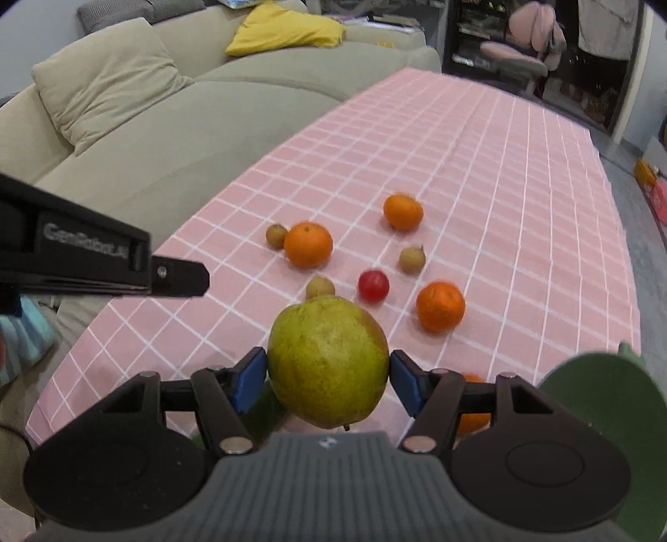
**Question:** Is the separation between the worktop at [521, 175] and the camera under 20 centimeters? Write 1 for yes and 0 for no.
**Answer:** 0

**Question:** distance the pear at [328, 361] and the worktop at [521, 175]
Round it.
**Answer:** 48 centimeters

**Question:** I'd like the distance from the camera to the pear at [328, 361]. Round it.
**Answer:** 12 centimeters

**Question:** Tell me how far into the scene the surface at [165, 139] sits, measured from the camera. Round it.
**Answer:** 52 centimeters

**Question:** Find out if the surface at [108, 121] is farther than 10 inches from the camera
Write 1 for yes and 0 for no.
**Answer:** 1

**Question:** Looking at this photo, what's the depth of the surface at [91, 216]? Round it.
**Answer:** 7 centimeters

